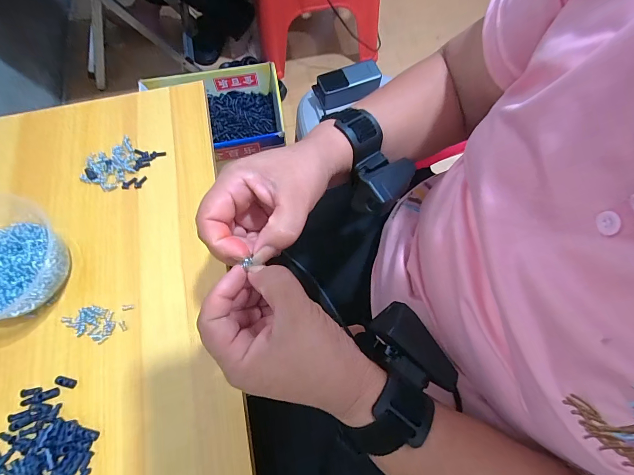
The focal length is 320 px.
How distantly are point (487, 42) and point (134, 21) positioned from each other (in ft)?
3.452

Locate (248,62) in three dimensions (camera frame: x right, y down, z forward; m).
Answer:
(-0.221, -0.564, 1.028)

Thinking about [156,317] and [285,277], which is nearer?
[285,277]

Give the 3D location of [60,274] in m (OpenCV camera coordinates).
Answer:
(-0.266, 0.039, 0.332)

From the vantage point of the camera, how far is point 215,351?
19.6 centimetres

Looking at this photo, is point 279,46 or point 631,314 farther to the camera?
point 279,46

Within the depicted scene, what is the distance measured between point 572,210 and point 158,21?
1490 mm

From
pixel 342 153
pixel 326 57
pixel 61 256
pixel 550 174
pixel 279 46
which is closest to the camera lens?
pixel 550 174

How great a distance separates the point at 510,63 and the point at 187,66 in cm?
110.5

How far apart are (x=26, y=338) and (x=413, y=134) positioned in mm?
442

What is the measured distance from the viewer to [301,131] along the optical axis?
0.758m

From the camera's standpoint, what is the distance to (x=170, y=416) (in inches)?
11.96

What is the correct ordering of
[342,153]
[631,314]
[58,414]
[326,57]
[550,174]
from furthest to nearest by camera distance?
[326,57] > [58,414] > [342,153] > [550,174] > [631,314]

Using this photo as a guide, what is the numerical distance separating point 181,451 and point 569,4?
43.8cm

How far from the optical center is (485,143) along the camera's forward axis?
0.759ft

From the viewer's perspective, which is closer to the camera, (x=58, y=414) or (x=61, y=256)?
(x=58, y=414)

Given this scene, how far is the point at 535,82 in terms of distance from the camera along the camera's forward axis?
0.641ft

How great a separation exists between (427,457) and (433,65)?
12.62 inches

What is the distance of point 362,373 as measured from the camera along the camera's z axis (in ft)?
0.649

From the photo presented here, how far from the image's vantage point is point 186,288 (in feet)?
1.145

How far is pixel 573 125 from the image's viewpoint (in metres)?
0.172

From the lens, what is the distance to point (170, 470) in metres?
0.286

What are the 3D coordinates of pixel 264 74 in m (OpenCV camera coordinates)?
(-0.152, -0.474, 0.928)
